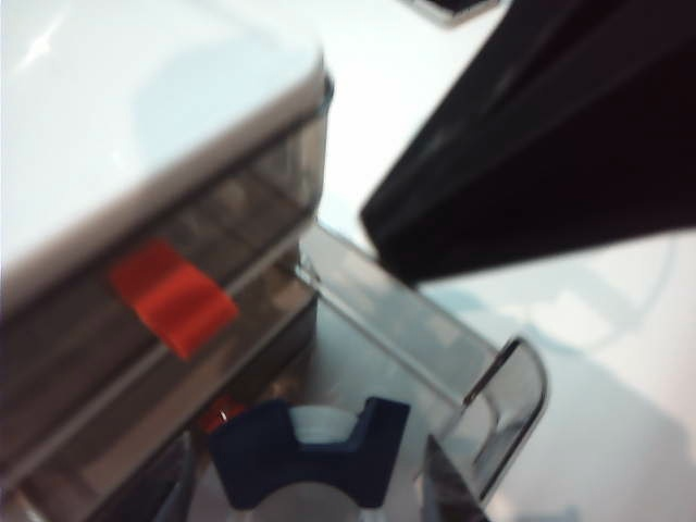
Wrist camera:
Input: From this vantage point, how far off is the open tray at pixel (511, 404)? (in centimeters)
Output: 23 centimeters
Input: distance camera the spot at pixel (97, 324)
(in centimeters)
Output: 11 centimeters
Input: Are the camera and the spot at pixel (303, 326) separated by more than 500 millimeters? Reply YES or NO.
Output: NO
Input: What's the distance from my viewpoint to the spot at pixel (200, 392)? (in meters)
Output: 0.17 meters
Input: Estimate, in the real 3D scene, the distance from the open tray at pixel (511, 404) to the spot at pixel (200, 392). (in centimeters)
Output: 14 centimeters
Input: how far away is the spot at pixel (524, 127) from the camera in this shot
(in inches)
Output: 2 inches
